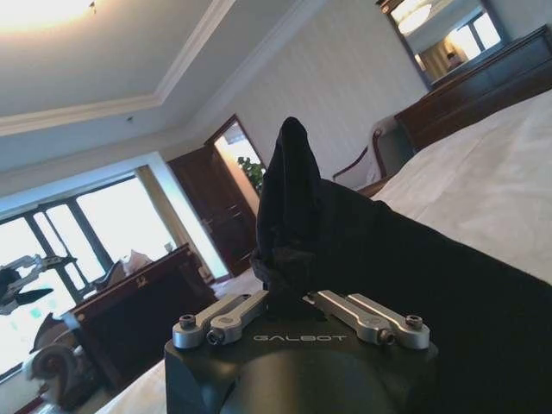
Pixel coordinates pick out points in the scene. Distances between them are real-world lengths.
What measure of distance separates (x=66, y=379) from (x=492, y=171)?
12.520ft

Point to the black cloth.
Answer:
[345, 233]

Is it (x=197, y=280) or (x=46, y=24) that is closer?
(x=46, y=24)

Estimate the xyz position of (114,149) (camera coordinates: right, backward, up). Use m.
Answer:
(-2.124, -4.546, 0.823)

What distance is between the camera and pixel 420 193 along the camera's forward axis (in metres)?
0.792

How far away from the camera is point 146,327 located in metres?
3.003

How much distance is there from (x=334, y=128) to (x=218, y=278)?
2.859 metres

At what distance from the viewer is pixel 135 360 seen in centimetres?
289.8

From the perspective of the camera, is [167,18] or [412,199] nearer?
[412,199]

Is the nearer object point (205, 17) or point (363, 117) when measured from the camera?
point (205, 17)

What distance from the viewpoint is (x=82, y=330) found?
8.636 feet

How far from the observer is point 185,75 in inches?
149.47

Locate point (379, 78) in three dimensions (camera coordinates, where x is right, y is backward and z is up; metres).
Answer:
(1.113, -3.452, 1.353)

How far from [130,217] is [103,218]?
0.376m

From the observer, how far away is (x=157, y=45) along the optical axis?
10.573ft

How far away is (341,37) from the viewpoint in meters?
3.523

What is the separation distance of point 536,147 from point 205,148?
509.3 centimetres

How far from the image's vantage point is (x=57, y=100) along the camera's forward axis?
3221 mm
